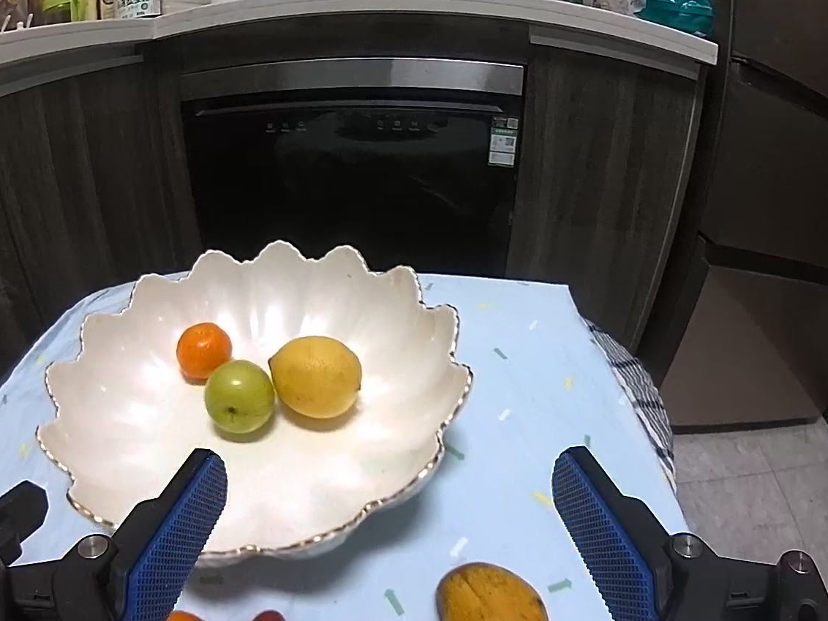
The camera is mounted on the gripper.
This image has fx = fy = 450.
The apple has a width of two inches.
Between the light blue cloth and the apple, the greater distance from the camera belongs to the apple.
